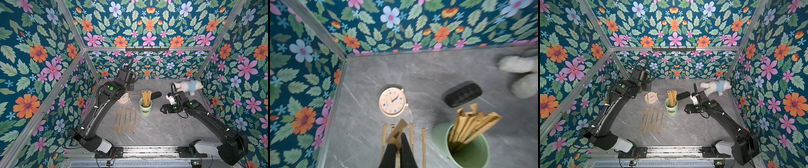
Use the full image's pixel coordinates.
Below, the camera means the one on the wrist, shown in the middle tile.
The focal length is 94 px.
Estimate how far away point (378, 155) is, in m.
0.388
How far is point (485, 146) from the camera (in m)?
0.240
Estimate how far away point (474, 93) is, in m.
0.403
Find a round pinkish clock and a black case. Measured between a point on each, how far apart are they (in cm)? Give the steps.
Round pinkish clock: pixel (393, 102), depth ≈ 43.3 cm
Black case: pixel (463, 95), depth ≈ 40.5 cm
Difference across the image ≈ 30.6 cm
Depth difference = 43.3 - 40.5 = 2.8 cm
Straight-line distance = sqrt(difference across the image^2 + depth difference^2) = sqrt(30.6^2 + 2.8^2) = 30.7 cm
